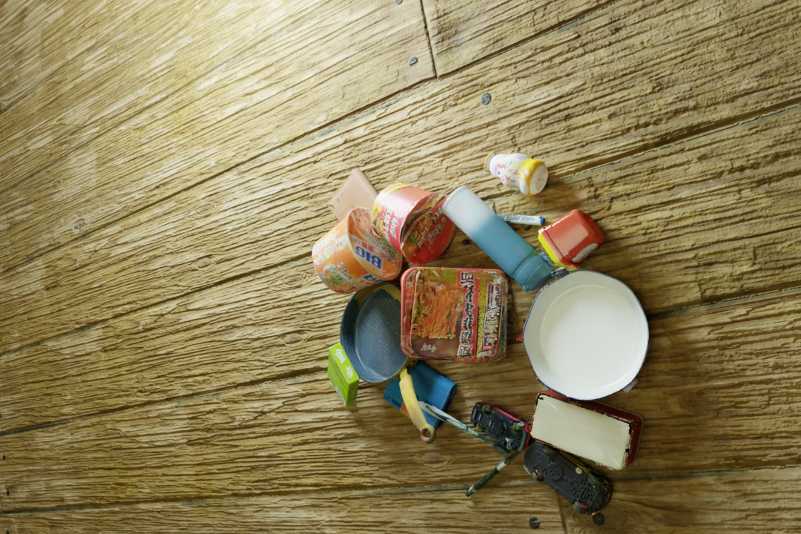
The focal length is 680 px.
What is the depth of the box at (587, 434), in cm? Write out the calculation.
Opposite edges: (534, 412), (637, 446)
True size parallel to the image plane ~ 17.6 cm
Size in pixels = sqrt((637 - 534)**2 + (446 - 412)**2) = 108 px
Depth = focal length * true size / size in pixels = 680 * 17.6 / 108 = 110.8 cm
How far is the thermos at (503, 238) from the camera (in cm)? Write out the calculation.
Opposite edges: (449, 195), (544, 283)
True size parallel to the image plane ~ 22.3 cm
Size in pixels = sqrt((544 - 449)**2 + (283 - 195)**2) = 129 px
Depth = focal length * true size / size in pixels = 680 * 22.3 / 129 = 117.6 cm
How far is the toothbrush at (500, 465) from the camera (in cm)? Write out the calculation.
Opposite edges: (466, 496), (529, 438)
True size parallel to the image plane ~ 15.3 cm
Size in pixels = sqrt((529 - 466)**2 + (496 - 438)**2) = 86 px
Depth = focal length * true size / size in pixels = 680 * 15.3 / 86 = 121.0 cm
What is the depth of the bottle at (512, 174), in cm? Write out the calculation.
Opposite edges: (485, 158), (546, 182)
True size parallel to the image plane ~ 11.3 cm
Size in pixels = sqrt((546 - 485)**2 + (182 - 158)**2) = 66 px
Depth = focal length * true size / size in pixels = 680 * 11.3 / 66 = 116.4 cm
